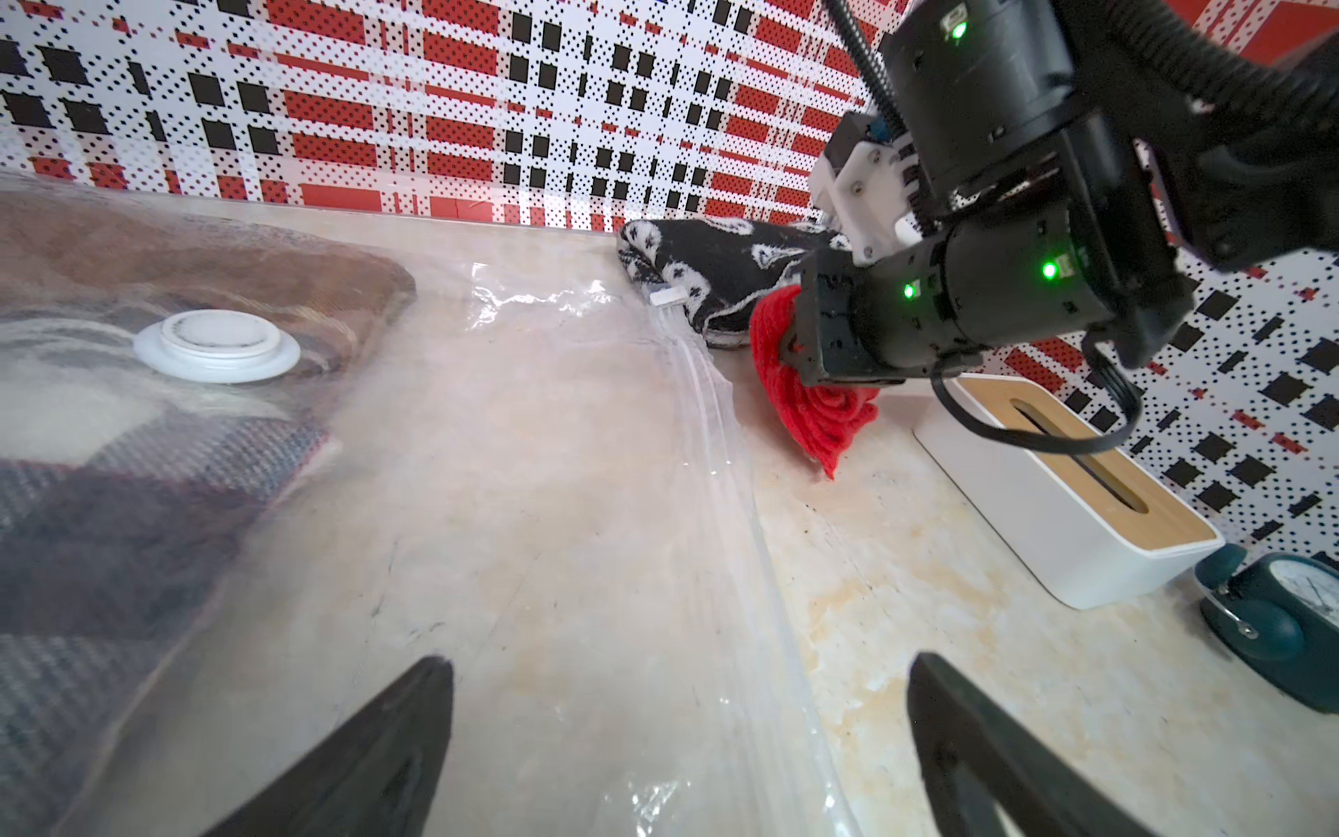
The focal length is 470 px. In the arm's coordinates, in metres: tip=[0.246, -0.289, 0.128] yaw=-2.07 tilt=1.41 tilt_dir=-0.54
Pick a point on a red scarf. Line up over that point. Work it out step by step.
Red scarf: pixel (820, 413)
Going straight down, the gripper lands: below the image
Gap right in the image ≈ 0.122 m
Gap up in the image ≈ 0.215 m
Image right, in the arm's axes = (cos(yaw), sin(yaw)) = (cos(-2.07), sin(-2.07)) = (-0.479, -0.878)
Image up, in the arm's axes = (-sin(yaw), cos(yaw)) = (0.878, -0.479)
Move = gap right × image right + gap up × image up = 0.122 × (-0.479, -0.878) + 0.215 × (0.878, -0.479) = (0.130, -0.210) m
Target = tip + move = (0.246, -0.289) + (0.130, -0.210) = (0.376, -0.499) m
Distance to move = √(0.130² + (-0.210)²) = 0.247 m
Already lined up (within 0.02 m)? 0.247 ≥ 0.02, so no
